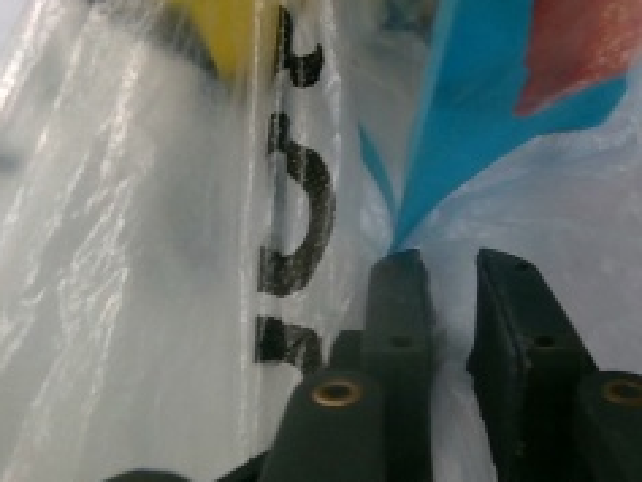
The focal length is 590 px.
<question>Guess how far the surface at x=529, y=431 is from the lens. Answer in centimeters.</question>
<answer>Roughly 7.5 centimeters.</answer>
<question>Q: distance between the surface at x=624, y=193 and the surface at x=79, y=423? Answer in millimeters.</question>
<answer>The distance is about 142 millimeters.</answer>
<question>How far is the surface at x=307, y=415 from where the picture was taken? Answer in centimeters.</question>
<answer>The surface at x=307, y=415 sits about 6.8 centimeters away.</answer>
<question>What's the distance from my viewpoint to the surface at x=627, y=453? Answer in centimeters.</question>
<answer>I'd estimate 5.8 centimeters.</answer>
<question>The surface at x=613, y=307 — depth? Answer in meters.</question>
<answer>Estimated at 0.134 meters.</answer>
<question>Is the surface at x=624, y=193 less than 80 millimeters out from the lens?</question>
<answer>no</answer>
